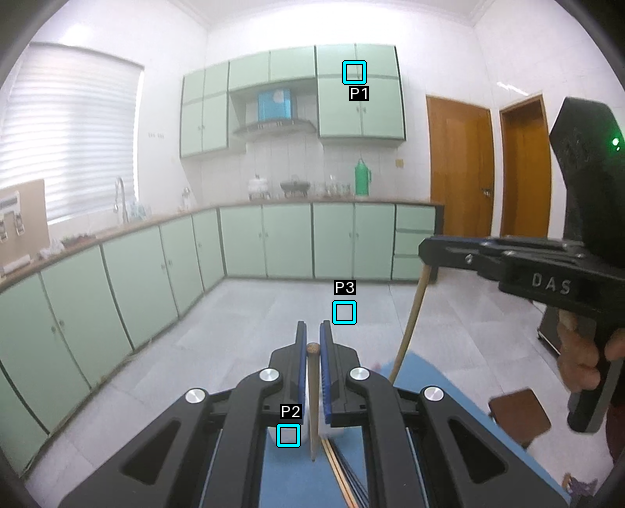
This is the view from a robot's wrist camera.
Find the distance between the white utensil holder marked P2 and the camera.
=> about 0.31 m
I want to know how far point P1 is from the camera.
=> about 1.63 m
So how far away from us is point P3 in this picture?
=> about 1.75 m
